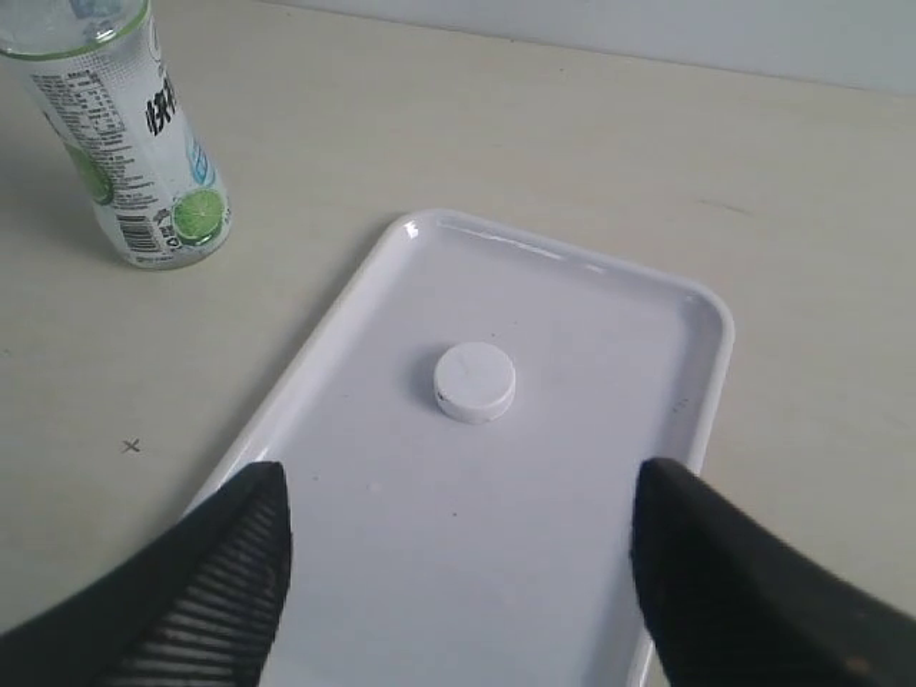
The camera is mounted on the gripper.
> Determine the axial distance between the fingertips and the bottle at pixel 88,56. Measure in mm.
224 millimeters in the pointing direction.
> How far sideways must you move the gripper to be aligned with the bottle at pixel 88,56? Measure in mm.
It comes to 156 millimeters to the left.
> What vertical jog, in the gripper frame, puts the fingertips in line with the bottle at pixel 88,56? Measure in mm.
The gripper should go 71 millimeters up.
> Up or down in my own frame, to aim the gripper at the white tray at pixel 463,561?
Shift down.
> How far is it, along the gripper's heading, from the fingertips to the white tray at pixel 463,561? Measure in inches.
5.6 inches in the pointing direction.
